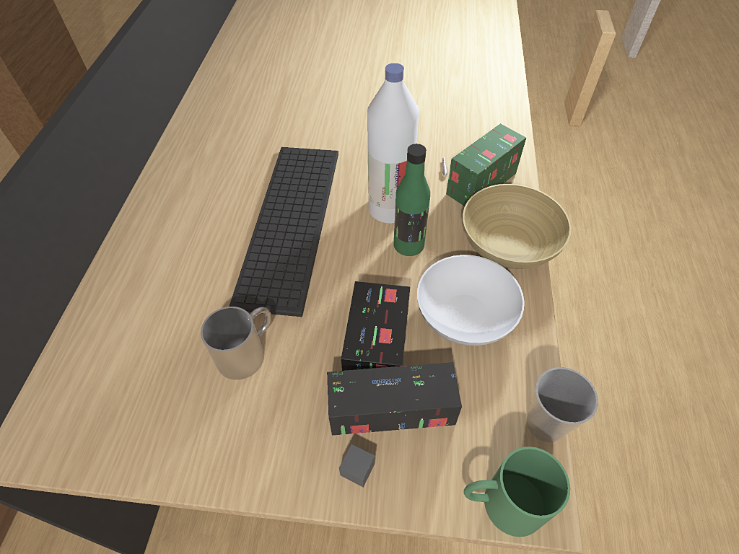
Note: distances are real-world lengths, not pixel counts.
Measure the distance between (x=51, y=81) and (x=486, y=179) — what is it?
173.1cm

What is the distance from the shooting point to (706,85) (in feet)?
8.157

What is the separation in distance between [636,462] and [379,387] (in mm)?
1055

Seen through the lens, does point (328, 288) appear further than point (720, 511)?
No

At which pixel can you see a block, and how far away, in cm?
[357, 465], 71.3 cm

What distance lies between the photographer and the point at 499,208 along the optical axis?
1026mm

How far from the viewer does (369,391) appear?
29.16 inches

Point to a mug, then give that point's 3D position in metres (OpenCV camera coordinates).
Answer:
(231, 335), at (-0.231, 0.097, 0.860)

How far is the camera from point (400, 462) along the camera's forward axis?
752 mm

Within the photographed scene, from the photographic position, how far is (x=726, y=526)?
1.324 meters

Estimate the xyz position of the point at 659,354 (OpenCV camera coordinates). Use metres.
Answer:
(0.915, 0.245, 1.621)

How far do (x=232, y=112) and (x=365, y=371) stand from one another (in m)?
0.806

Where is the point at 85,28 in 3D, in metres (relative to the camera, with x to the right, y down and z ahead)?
(-1.574, -1.378, 2.851)

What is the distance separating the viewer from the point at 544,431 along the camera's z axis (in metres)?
0.735

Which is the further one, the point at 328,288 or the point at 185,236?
the point at 185,236

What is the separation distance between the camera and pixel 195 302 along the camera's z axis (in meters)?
0.923

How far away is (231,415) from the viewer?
2.613 feet

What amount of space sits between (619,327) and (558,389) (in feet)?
3.507

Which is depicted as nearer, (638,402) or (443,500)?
(443,500)
